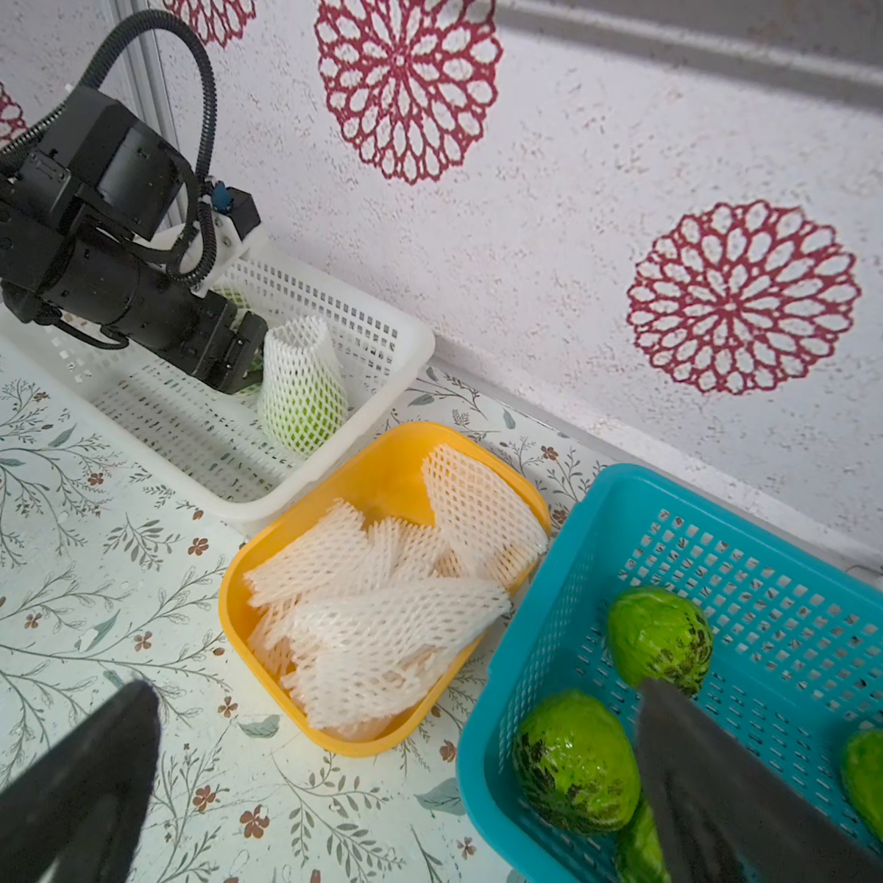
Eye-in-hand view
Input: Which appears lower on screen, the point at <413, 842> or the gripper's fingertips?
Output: the point at <413, 842>
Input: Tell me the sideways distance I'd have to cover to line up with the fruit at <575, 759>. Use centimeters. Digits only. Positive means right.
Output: +9.9
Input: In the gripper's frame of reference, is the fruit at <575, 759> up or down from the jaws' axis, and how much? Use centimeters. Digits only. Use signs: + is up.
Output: -19.5
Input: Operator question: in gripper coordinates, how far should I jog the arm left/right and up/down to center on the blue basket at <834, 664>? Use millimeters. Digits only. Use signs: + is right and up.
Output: (+304, -203)
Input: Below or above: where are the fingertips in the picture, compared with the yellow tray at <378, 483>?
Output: below
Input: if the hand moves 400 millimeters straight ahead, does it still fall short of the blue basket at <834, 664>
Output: no
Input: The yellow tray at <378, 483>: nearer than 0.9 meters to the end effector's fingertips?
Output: yes
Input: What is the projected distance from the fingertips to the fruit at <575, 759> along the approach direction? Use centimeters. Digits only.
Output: 11.4
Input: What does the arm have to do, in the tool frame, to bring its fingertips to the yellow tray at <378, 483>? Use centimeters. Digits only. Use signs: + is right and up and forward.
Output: (-2.3, -15.5, +32.7)
